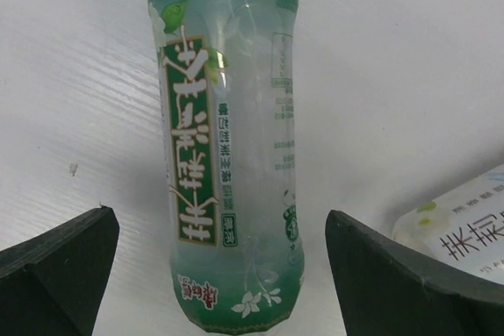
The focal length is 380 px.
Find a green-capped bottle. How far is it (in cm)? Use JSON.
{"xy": [222, 0], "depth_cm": 14.3}
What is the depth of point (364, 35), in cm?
21.1
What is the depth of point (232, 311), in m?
0.161
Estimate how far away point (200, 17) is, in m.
0.144
